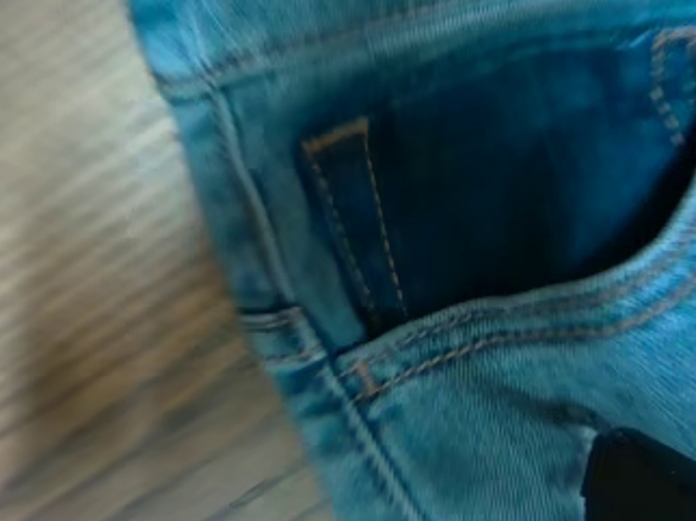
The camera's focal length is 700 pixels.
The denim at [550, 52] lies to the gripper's right.
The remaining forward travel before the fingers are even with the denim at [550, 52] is 6.1 cm.
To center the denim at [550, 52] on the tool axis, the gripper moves 5.5 cm to the right and 4.3 cm up.
